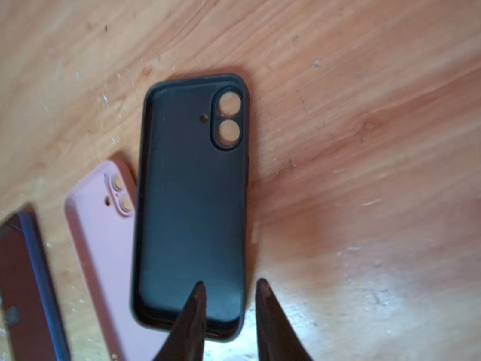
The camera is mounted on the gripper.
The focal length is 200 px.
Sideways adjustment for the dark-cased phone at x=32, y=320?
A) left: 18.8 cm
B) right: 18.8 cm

A

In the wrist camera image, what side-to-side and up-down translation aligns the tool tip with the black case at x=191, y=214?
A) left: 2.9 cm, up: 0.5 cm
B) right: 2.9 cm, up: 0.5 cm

A

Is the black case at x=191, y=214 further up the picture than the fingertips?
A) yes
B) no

A

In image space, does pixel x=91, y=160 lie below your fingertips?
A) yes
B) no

B

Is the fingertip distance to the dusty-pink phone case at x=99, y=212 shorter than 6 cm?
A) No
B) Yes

A

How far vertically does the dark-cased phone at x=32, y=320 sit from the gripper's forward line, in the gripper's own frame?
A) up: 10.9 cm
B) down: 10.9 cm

B

